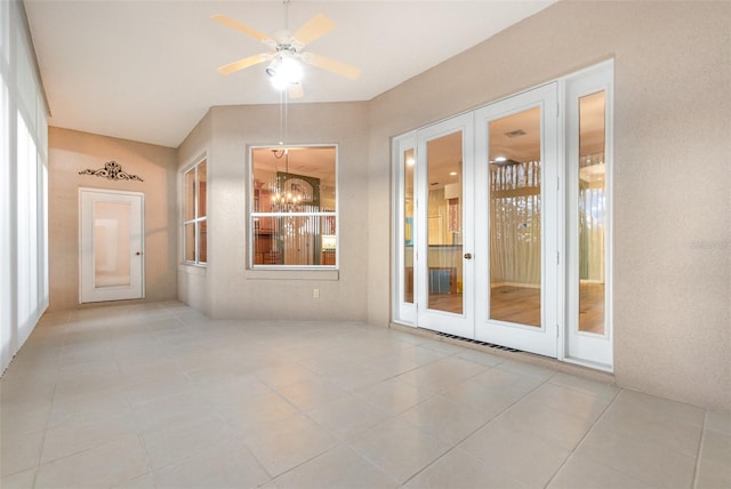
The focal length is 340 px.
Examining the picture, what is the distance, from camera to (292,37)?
2.52 metres

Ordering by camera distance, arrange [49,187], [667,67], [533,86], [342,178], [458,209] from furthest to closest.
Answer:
1. [49,187]
2. [342,178]
3. [458,209]
4. [533,86]
5. [667,67]

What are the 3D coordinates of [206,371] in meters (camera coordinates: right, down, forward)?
(-1.35, 1.08, 2.88)

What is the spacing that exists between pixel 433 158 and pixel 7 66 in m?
3.84

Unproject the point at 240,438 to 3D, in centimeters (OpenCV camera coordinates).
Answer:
(-69, 107, 188)

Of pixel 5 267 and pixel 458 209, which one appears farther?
pixel 458 209

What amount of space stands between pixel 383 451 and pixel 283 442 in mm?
540

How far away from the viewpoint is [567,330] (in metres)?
2.91

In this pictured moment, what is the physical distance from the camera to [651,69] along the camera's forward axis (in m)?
2.38

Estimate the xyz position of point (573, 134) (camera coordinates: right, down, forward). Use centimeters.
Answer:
(175, -93, 286)

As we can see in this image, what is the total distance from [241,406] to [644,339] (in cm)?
283

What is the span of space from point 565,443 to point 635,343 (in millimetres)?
1135

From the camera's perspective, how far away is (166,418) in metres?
2.10

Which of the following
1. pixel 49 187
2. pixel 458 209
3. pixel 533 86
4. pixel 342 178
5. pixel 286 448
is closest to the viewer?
pixel 286 448

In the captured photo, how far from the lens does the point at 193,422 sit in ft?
6.74

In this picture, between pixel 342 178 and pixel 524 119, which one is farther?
pixel 342 178

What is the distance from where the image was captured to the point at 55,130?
5727mm

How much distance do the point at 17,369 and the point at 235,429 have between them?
2421mm

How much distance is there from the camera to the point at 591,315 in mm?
2816

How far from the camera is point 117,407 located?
224 cm

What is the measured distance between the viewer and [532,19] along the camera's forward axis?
297 centimetres

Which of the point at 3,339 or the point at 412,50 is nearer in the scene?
the point at 3,339

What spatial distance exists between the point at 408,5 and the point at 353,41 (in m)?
0.69
